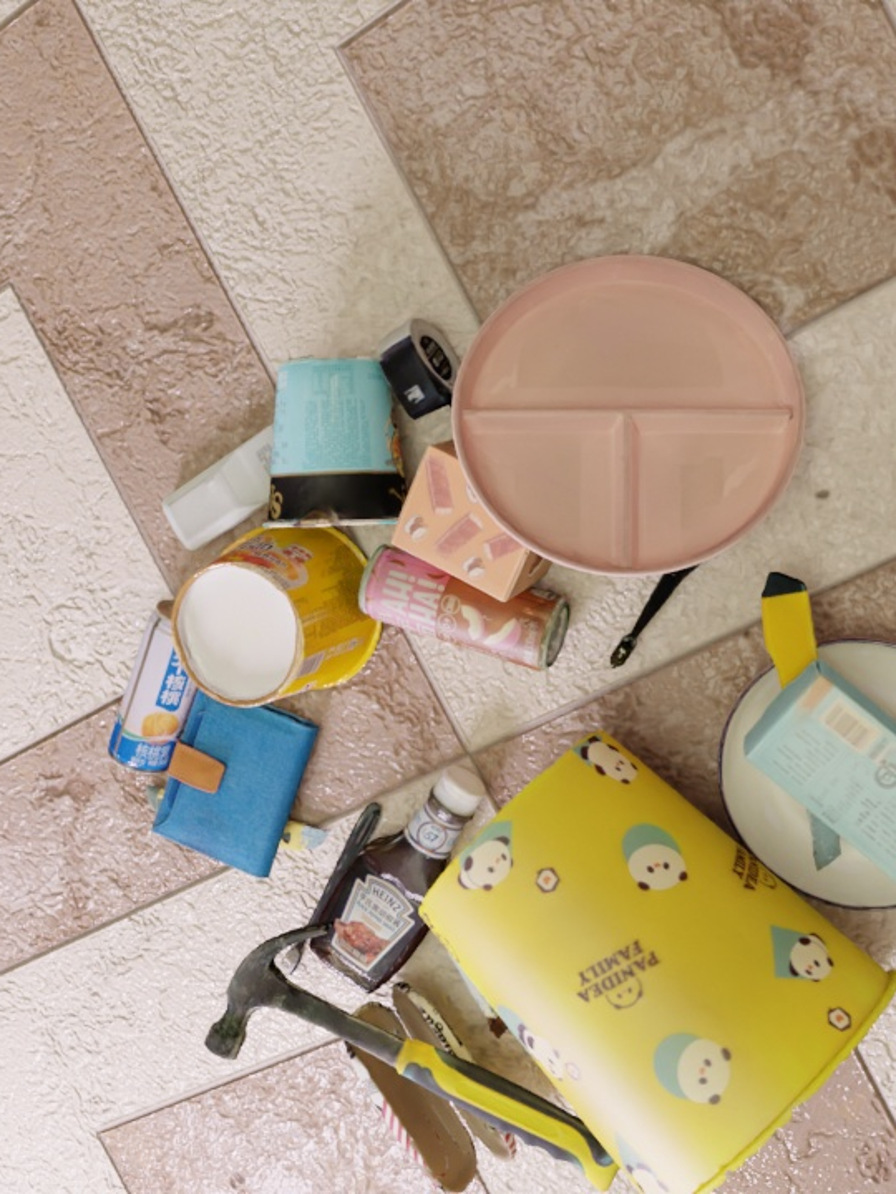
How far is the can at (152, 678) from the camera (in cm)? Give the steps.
Endpoints: (167, 603), (113, 758)
True size ≈ 13.1 cm
Size in pixels = √((167 − 113)² + (758 − 603)²) = 164 px
Focal length ≈ 1520 px
Depth = focal length × true size / size in pixels = 1520 × 13.1 / 164 = 121.4 cm
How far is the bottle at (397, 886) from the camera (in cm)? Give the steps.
Endpoints: (462, 764), (357, 985)
True size ≈ 19.0 cm
Size in pixels = √((462 − 357)² + (985 − 764)²) = 245 px
Depth = focal length × true size / size in pixels = 1520 × 19.0 / 245 = 117.9 cm
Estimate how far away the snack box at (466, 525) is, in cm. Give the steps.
Endpoints: (424, 452), (530, 587)
True size ≈ 12.1 cm
Size in pixels = √((530 − 424)² + (587 − 452)²) = 172 px
Depth = focal length × true size / size in pixels = 1520 × 12.1 / 172 = 106.9 cm
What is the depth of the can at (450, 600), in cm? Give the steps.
Endpoints: (362, 579), (564, 639)
True size ≈ 15.4 cm
Size in pixels = √((564 − 362)² + (639 − 579)²) = 211 px
Depth = focal length × true size / size in pixels = 1520 × 15.4 / 211 = 110.9 cm
